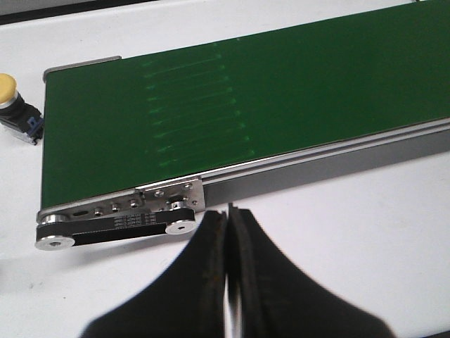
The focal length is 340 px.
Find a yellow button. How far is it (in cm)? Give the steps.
Position in the image: (8, 84)
Endpoints: (8, 74), (8, 101)
Size in the image = 101 - 74 = 27 px
True size: about 2.8 cm
Depth = focal length * true size / size in the image = 340 * 2.8 / 27 = 35.3 cm
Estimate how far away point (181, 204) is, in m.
0.299
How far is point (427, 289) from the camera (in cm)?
29.9
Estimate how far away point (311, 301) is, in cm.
6.6
